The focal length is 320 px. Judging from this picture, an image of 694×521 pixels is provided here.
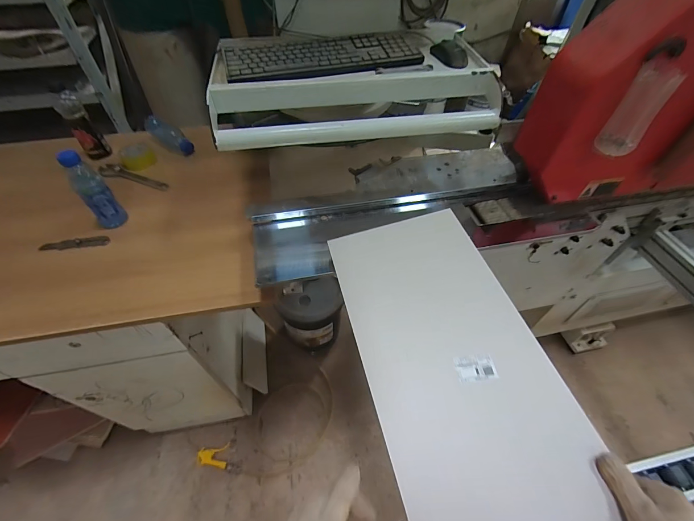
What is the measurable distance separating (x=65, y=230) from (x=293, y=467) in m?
1.614

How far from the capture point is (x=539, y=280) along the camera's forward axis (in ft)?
3.418

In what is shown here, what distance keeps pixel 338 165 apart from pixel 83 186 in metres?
1.744

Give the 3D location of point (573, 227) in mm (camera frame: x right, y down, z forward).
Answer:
(591, -87, 841)

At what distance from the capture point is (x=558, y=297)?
119.3 centimetres

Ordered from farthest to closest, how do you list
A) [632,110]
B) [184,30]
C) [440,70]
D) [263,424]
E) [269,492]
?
[184,30], [263,424], [269,492], [440,70], [632,110]

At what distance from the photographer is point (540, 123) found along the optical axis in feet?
2.260

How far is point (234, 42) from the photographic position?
0.714 metres

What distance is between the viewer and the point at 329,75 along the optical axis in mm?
686

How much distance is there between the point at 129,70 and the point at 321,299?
1970mm

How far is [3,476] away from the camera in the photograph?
128.0cm

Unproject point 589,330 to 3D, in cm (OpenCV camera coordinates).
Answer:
(117.6, 34.1, 156.6)

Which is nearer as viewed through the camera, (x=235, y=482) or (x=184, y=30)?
(x=235, y=482)

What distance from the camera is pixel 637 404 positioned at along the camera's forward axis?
1.446 m

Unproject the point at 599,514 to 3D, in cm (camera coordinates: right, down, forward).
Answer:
(30.4, 30.5, 38.7)

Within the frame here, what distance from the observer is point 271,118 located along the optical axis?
3.507 feet

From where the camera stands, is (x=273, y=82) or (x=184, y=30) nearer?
(x=273, y=82)

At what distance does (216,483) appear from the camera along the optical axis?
1.284 metres

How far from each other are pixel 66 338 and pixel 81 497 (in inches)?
43.58

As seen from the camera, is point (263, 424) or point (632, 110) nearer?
point (632, 110)

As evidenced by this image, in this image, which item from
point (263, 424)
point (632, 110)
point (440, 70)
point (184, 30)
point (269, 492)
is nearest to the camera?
point (632, 110)

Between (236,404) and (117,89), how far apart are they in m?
2.142

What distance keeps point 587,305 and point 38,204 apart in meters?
2.460
